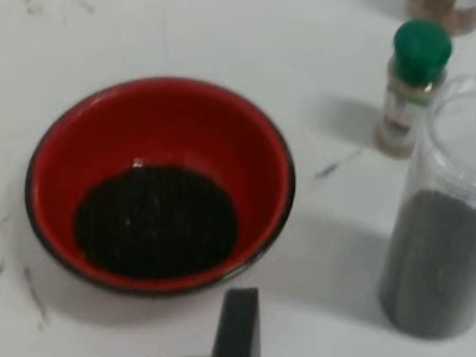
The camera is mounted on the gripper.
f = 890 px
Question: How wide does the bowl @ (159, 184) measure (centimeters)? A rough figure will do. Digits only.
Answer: 15

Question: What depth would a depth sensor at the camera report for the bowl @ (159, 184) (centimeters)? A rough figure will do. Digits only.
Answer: 57

